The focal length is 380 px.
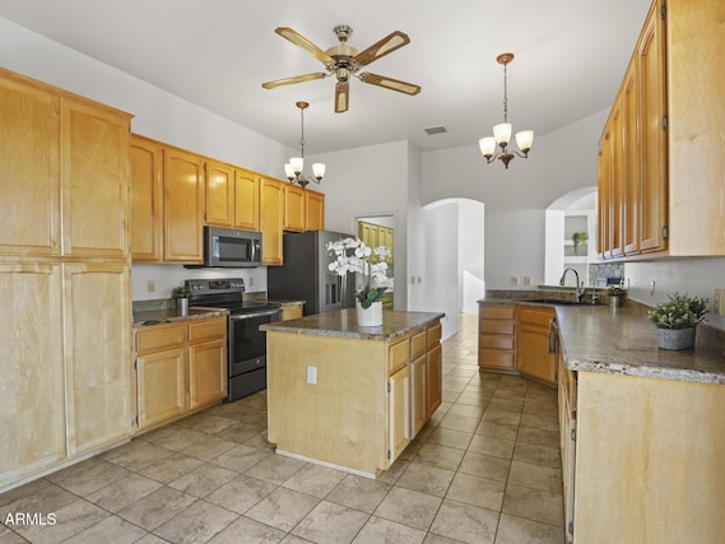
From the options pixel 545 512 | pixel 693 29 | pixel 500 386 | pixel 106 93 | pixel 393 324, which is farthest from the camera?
pixel 500 386

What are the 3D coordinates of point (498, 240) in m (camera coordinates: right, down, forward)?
(1.85, -0.43, 5.10)

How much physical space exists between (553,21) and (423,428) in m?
3.08

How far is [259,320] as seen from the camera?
12.8 ft

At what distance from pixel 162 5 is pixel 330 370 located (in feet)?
8.37

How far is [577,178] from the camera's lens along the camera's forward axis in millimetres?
4366

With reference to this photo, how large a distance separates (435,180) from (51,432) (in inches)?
192

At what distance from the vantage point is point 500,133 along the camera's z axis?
3.07 metres

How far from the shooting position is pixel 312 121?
4427 mm

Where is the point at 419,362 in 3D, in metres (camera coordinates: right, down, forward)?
(0.42, 0.65, 2.73)

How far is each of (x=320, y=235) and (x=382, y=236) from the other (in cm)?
205

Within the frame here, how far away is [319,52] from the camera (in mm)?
2308

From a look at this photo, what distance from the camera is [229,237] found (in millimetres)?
3988

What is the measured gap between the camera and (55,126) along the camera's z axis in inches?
94.2

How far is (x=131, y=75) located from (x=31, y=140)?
58.0 inches

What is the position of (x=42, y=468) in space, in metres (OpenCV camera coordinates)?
(-1.92, 1.18, 2.34)

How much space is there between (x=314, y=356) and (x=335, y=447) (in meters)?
0.59

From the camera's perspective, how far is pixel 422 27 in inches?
104

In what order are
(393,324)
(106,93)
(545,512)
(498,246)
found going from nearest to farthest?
(545,512) < (393,324) < (106,93) < (498,246)

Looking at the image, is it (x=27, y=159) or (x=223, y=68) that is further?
(x=223, y=68)

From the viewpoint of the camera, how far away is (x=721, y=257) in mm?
1612

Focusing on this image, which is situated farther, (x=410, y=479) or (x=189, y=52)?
(x=189, y=52)

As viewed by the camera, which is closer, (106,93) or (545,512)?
(545,512)
